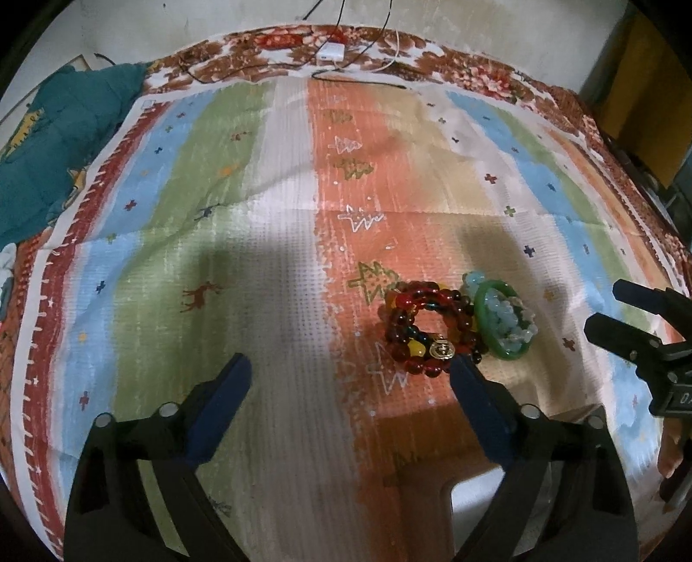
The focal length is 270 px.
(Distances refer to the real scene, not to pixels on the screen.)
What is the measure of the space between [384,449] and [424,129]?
1.380 ft

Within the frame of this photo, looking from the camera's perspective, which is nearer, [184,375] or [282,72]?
[184,375]

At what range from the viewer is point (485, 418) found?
7.2 centimetres

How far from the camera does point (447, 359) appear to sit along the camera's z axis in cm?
17.5

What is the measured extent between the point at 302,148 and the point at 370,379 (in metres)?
0.27

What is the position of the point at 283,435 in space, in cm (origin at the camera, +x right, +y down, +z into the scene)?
(-4.3, 9.6, 14.8)

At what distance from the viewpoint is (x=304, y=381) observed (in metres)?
0.17

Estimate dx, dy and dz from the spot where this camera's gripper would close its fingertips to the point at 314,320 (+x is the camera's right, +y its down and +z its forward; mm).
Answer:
(-26, -9, 62)

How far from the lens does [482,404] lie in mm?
75

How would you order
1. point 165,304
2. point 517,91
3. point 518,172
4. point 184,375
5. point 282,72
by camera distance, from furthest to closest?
point 517,91
point 282,72
point 518,172
point 165,304
point 184,375

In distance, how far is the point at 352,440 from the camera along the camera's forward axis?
5.95 inches

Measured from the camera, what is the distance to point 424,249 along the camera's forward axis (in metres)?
0.24

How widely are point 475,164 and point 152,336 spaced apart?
42.3 cm

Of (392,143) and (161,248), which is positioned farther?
(392,143)

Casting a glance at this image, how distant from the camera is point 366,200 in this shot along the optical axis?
257 millimetres

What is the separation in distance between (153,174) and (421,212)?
0.34 metres

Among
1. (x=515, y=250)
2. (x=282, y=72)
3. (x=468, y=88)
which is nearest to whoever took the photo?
(x=515, y=250)

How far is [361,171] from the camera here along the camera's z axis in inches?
10.63

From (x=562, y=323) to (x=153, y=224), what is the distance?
1.458 feet

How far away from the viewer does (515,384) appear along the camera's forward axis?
18.3 centimetres

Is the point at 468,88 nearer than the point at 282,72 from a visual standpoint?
No

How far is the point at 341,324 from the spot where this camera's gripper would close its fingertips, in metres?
0.06

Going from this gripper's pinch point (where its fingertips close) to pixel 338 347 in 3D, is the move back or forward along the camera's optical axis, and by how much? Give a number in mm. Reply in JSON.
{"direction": "forward", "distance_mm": 54}

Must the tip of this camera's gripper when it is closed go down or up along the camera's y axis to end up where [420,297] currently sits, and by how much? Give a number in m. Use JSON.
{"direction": "up", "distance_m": 0.025}

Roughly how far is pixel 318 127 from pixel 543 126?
2.252ft

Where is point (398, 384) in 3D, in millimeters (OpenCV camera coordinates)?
(33, 69, 175)

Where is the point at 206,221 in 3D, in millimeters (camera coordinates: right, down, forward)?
(-127, -56, 205)
